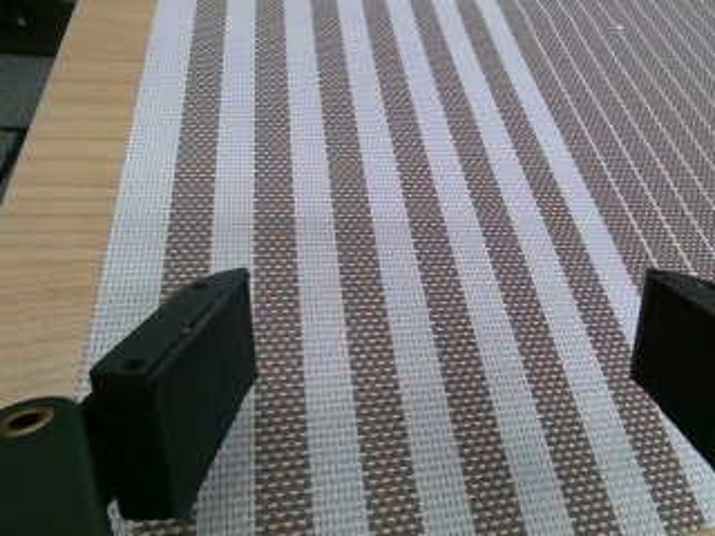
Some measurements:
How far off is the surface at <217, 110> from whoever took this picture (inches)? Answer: 6.5 inches
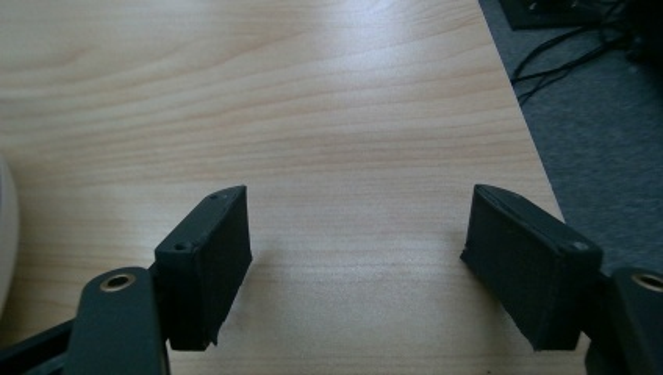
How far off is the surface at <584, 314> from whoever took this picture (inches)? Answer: 2.5 inches
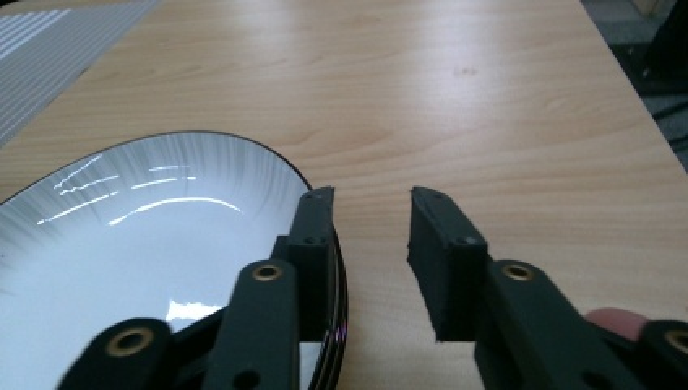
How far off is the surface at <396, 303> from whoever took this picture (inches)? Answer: 6.2 inches
